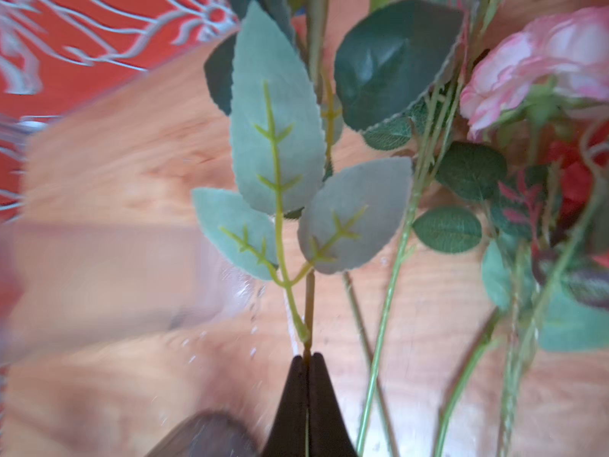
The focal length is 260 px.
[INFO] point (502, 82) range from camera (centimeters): 13.2
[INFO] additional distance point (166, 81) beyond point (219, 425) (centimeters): 9.8
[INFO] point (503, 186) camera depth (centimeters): 13.5
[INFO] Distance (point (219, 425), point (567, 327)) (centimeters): 27.2
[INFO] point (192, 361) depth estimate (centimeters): 27.6
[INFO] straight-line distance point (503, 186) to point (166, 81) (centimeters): 38.5
